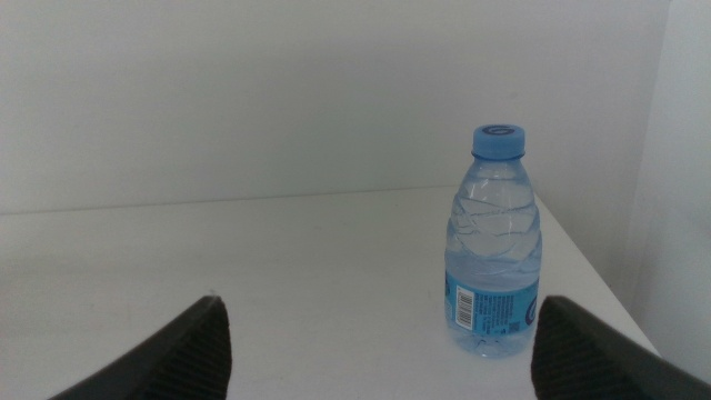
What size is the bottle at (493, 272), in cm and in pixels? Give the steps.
Physical span ≈ 16.5 cm
Opposite edges: (493, 126), (493, 357)
Span in pixels = 357 - 126 = 231 px
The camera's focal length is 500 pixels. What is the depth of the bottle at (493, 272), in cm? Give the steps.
Distance = focal length · physical span / span in pixels = 500 · 16.5 / 231 = 35.7 cm
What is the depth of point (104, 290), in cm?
46.3
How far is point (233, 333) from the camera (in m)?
0.40
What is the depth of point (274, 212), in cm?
60.7
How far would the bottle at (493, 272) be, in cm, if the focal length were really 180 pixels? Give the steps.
Distance = focal length · physical span / span in pixels = 180 · 16.5 / 231 = 12.9 cm
